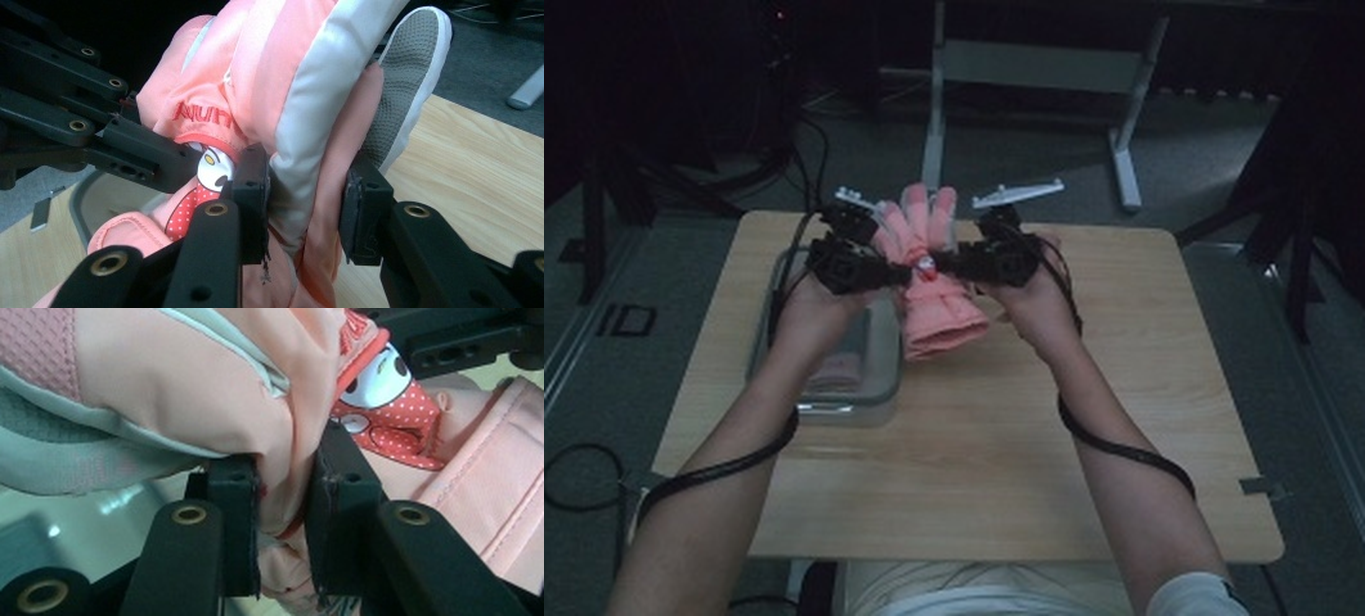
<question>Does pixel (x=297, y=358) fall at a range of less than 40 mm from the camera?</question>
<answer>no</answer>
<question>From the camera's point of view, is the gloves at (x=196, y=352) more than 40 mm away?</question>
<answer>yes</answer>
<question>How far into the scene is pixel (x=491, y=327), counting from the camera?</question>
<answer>92 mm</answer>
